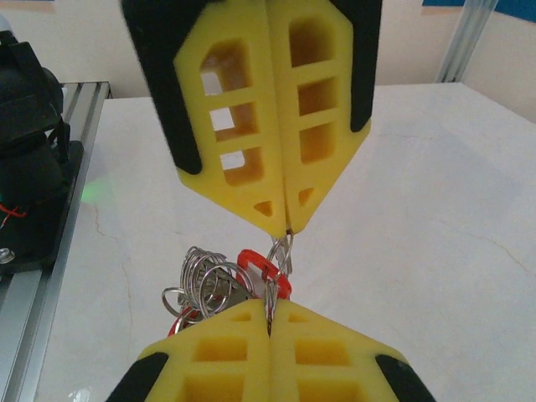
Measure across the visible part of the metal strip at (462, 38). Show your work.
Real size ≈ 4.9 cm
Endpoints: (454, 34), (475, 45)
Apparent size = √((475 − 454)² + (45 − 34)²) = 24 px
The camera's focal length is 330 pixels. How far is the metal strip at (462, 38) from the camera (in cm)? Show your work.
Depth = focal length × real size / apparent size = 330 × 4.9 / 24 = 67.4 cm
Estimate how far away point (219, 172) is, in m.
0.078
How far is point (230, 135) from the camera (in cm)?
7.7
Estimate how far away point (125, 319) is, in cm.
24.8
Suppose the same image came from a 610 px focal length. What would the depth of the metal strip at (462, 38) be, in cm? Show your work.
Depth = focal length × real size / apparent size = 610 × 4.9 / 24 = 124.5 cm
